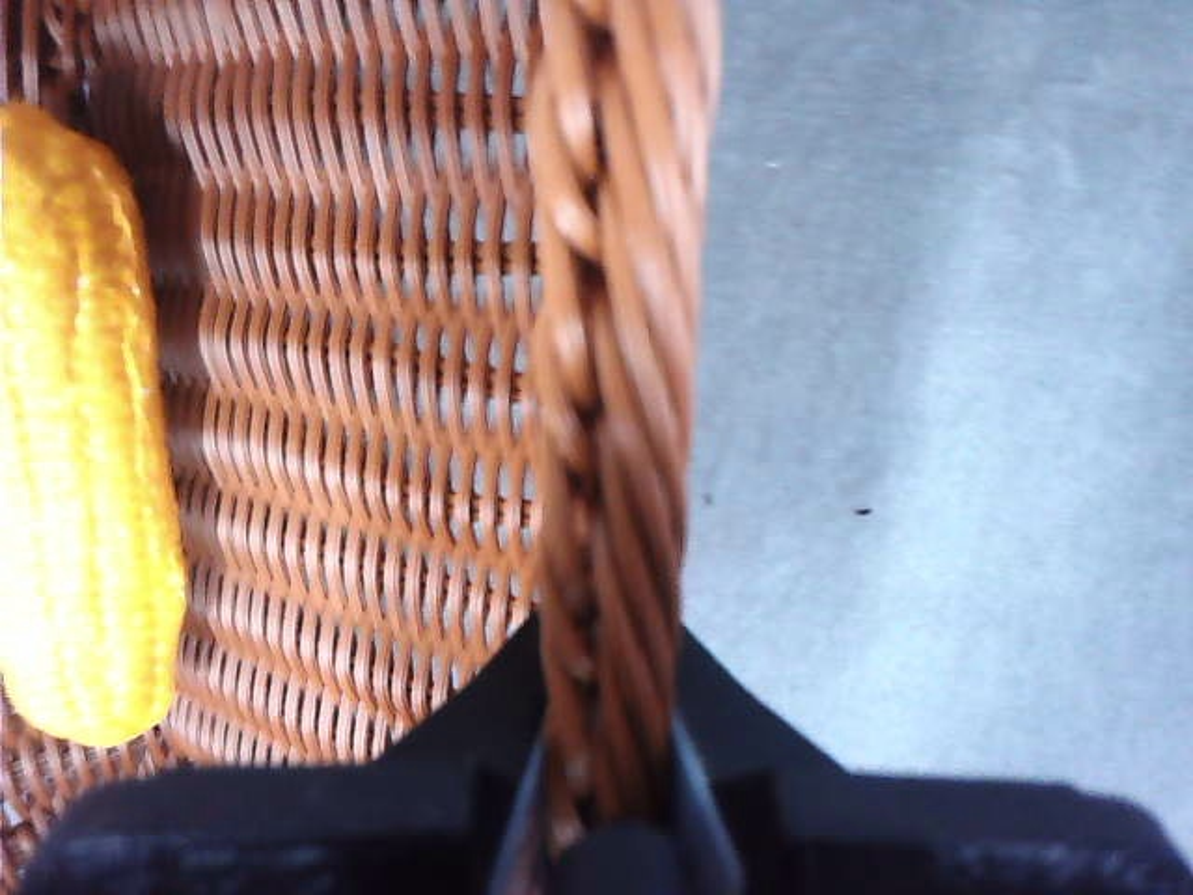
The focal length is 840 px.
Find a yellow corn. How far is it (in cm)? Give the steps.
Pixel: (75, 429)
Edge pixels: (93, 142), (93, 746)
Size in the image = 746 − 142 = 604 px
Actual size ≈ 14.2 cm
Distance from the camera = focal length × actual size / size in the image = 840 × 14.2 / 604 = 19.7 cm
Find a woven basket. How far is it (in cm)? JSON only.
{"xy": [338, 373], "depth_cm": 18.6}
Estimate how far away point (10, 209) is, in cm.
17.8
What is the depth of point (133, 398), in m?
0.194
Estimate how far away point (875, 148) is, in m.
0.269
